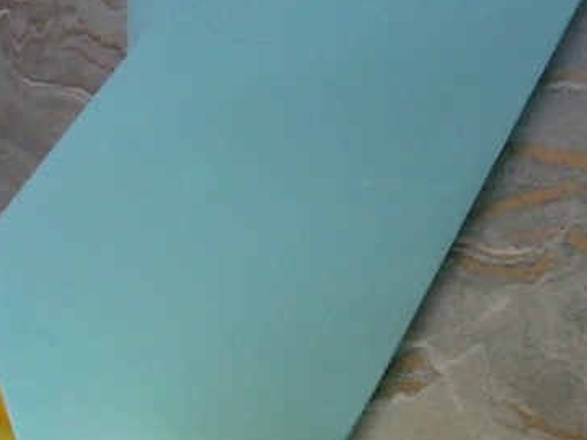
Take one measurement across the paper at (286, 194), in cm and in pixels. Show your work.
Actual span ≈ 4.6 cm
Edges: (99, 94), (432, 273)
Span in the image = √((432 - 99)² + (273 - 94)²) = 378 px
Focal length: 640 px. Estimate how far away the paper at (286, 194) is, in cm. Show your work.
Depth = focal length · actual span / span in the image = 640 · 4.6 / 378 = 7.8 cm
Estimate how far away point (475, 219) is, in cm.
7.5
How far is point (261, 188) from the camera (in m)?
0.076
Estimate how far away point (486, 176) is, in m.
0.074
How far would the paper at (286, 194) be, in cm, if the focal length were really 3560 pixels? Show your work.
Depth = focal length · actual span / span in the image = 3560 · 4.6 / 378 = 43.3 cm
